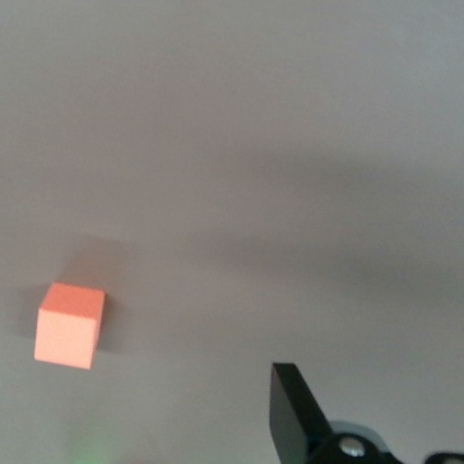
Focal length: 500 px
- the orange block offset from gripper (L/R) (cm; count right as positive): -8.3
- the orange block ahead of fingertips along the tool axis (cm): 33.8
